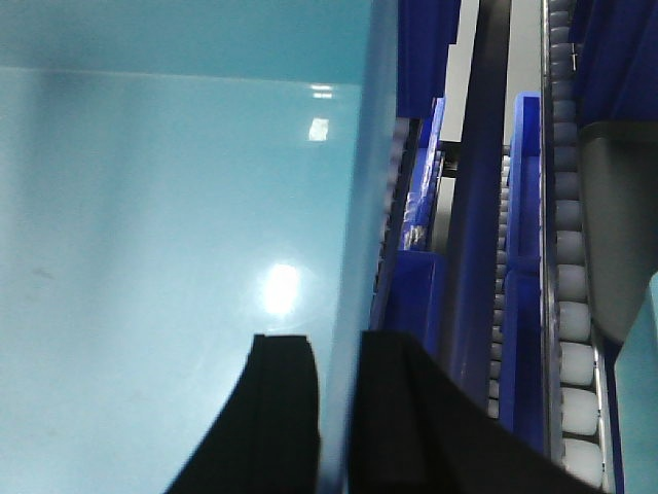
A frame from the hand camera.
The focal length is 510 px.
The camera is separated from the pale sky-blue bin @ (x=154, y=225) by 8.9 inches.
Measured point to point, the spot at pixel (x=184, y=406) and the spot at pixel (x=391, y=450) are 6.5 inches apart.
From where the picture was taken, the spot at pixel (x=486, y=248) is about 15.9 inches away.
